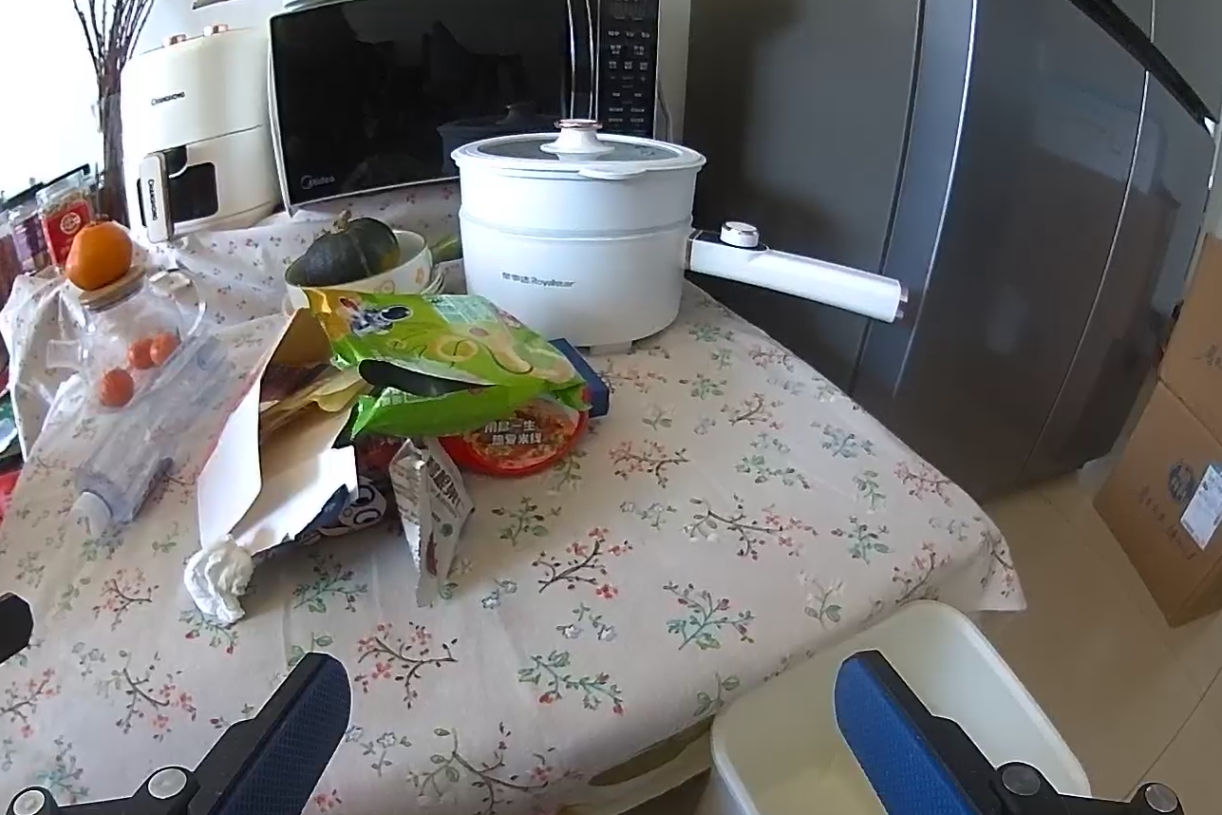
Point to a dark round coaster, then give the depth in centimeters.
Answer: Not found.
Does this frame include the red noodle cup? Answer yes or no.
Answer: Yes.
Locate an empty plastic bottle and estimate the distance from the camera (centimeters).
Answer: (126, 469), 32.9 cm
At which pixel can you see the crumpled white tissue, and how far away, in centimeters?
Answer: (218, 578), 27.9 cm
